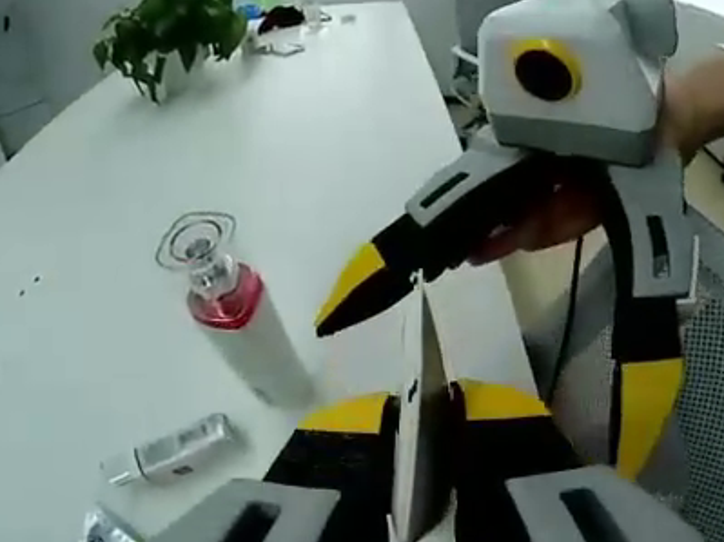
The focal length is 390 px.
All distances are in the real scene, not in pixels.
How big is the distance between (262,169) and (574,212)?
0.44 metres

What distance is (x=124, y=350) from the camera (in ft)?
1.08

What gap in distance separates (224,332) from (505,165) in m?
0.17

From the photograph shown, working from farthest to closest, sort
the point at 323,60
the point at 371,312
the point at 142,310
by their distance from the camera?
the point at 323,60 → the point at 142,310 → the point at 371,312

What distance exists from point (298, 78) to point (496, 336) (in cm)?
71.1

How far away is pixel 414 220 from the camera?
0.18 metres

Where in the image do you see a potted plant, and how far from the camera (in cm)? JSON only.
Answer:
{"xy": [171, 20], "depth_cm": 61.2}

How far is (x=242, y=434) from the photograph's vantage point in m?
0.27

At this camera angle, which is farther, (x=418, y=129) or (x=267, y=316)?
(x=418, y=129)

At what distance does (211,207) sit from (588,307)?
1.439 ft

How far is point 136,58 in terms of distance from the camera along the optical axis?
66.6 cm

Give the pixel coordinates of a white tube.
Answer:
(423, 374)

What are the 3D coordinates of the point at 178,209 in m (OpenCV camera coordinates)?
(-0.250, -0.074, 0.473)

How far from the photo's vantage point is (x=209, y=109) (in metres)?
0.70

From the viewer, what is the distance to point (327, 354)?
1.045 feet

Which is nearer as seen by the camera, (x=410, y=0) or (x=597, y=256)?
(x=597, y=256)

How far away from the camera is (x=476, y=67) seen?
130.3cm

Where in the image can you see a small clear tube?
[171,450]

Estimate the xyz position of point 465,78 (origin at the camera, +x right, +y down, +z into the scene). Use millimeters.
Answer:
(443, -833, 1474)

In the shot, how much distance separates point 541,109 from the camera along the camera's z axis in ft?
0.42
